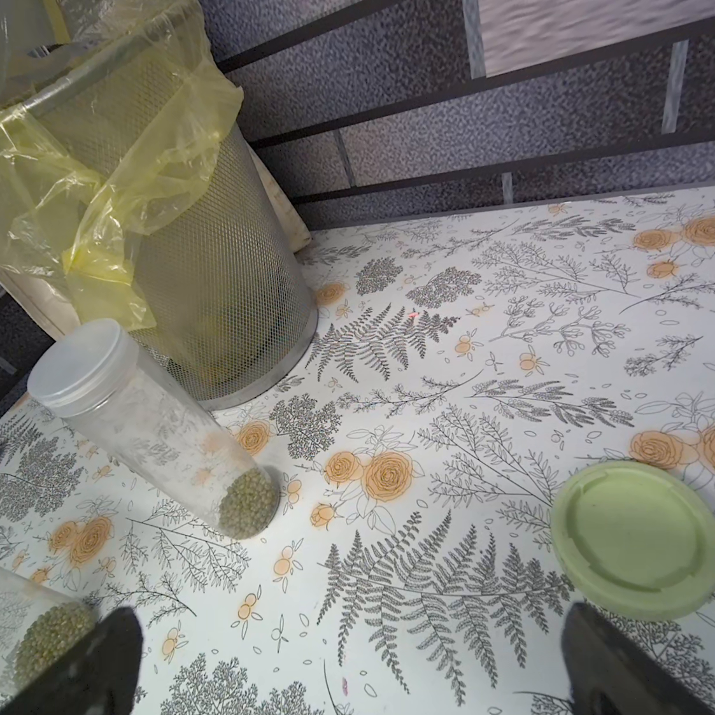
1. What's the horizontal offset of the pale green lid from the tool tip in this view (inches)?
Right: 6.4 inches.
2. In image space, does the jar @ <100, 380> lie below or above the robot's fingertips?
Above.
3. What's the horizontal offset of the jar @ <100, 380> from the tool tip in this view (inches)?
Left: 5.0 inches.
